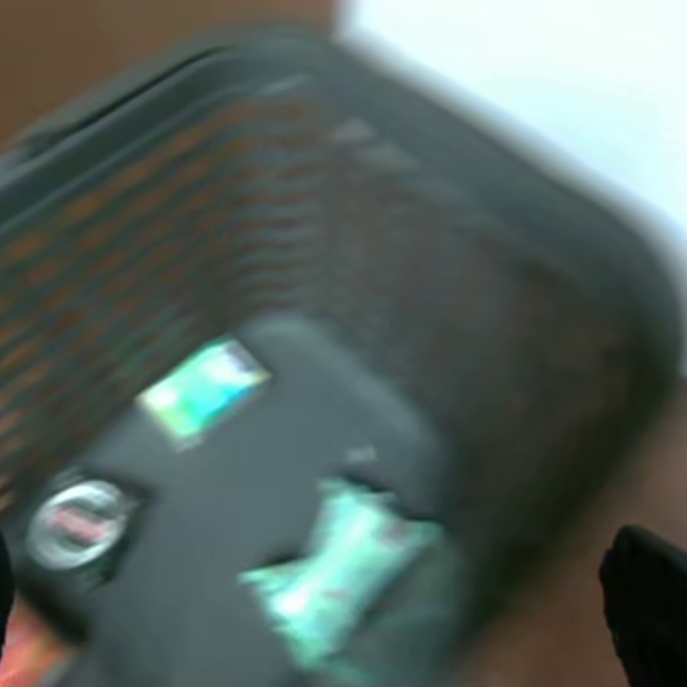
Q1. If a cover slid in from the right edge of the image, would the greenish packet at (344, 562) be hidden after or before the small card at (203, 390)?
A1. Before

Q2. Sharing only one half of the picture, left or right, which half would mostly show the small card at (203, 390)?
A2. Left

